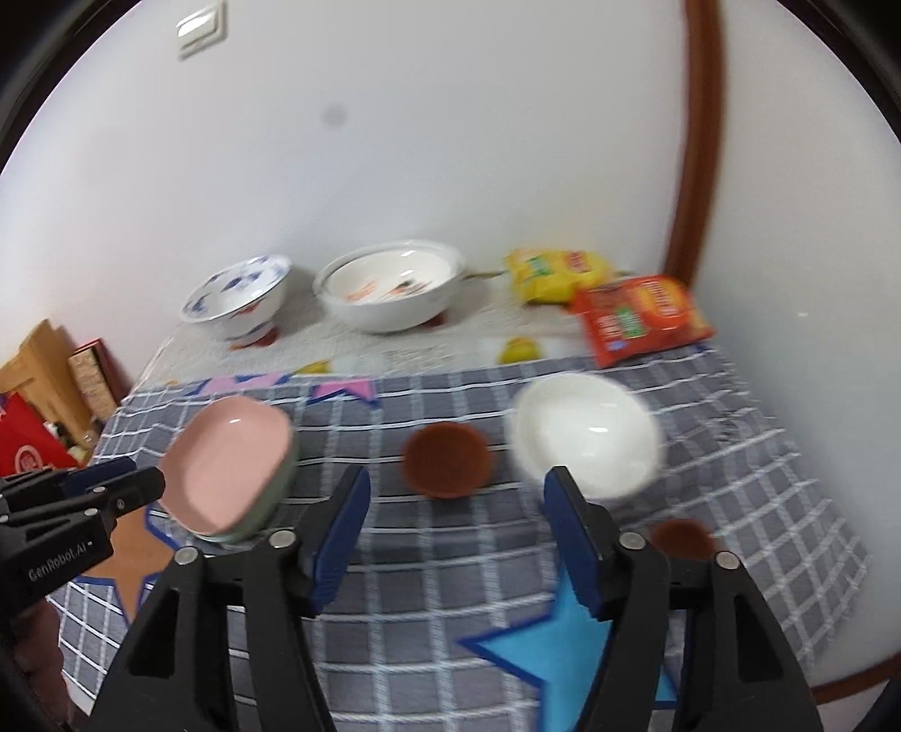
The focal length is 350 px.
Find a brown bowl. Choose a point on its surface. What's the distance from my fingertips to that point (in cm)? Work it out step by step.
Where the fingertips would meet: pixel (460, 479), depth ≈ 12.9 cm
Brown bowl: pixel (445, 458), depth ≈ 28.8 cm
Ahead = object depth − fingertip depth = 28.8 − 12.9 = 15.9 cm
Right of the fingertips ≈ -1.1 cm
Down from the fingertips ≈ 2.7 cm
Straight-line distance = √(ahead² + right² + down²) = √(15.9² + (-1.1)² + 2.7²) = 16.2 cm
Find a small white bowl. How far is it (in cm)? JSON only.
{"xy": [583, 423], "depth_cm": 29.1}
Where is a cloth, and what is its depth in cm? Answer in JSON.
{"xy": [436, 572], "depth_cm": 22.5}
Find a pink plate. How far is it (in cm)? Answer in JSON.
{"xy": [226, 456], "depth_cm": 28.4}
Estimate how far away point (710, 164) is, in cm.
39.7
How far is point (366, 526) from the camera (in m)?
0.244
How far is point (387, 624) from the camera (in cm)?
19.6
